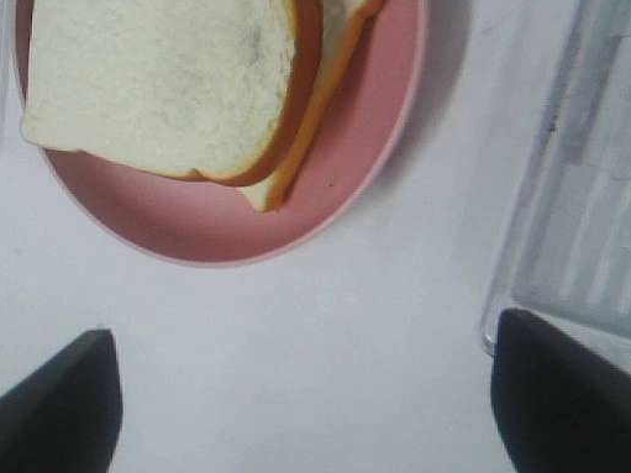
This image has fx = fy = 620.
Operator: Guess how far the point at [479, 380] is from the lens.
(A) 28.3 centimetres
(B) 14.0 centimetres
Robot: A
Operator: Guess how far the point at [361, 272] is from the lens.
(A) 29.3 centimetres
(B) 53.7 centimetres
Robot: A
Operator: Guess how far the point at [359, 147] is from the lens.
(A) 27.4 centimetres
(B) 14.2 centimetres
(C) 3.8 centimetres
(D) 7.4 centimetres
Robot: A
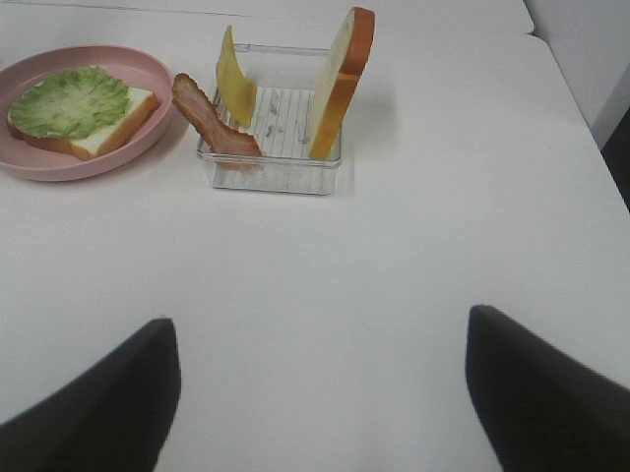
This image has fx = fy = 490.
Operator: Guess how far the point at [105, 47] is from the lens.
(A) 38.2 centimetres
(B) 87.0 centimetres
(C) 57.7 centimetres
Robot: C
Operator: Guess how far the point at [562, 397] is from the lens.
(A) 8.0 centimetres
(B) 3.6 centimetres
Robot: A
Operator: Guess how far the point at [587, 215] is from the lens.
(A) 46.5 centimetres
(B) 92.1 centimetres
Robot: A
